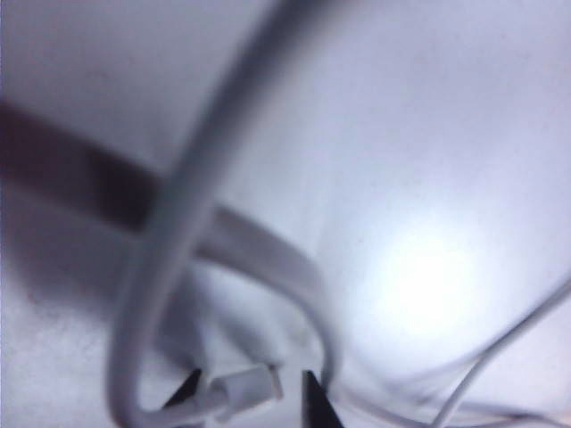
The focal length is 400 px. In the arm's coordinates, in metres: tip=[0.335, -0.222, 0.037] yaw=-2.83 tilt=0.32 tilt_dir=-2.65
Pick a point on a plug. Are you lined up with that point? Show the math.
Plug: at (245, 389)
Spot straight below the gripper: (244, 345)
Offset right in the image: about -0.001 m
Offset up in the image: about -0.010 m
Image right, in the arm's axes = (cos(yaw), sin(yaw)) = (cos(-2.83), sin(-2.83)) = (-0.952, -0.307)
Image up, in the arm's axes = (-sin(yaw), cos(yaw)) = (0.307, -0.952)
Move = offset right * image right + offset up * image up = -0.001 * (-0.952, -0.307) + (-0.010) * (0.307, -0.952) = (-0.002, 0.010) m
Goal = tip + move = (0.335, -0.222) + (-0.002, 0.010) = (0.333, -0.212) m
Distance to move = sqrt((-0.002)^2 + 0.010^2) = 0.010 m
Lined up (within 0.02 m)? 0.010 < 0.02, so yes
